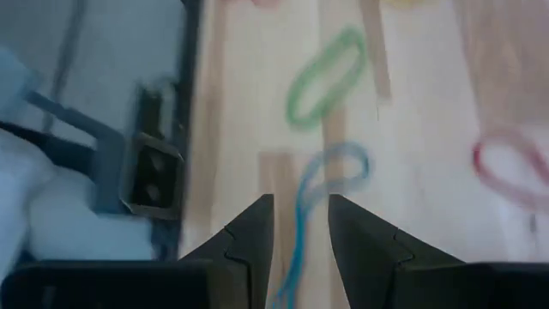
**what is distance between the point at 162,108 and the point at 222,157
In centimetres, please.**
5.3 cm

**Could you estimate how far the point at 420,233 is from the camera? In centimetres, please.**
14.7 cm

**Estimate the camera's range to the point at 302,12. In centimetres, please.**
21.0 cm

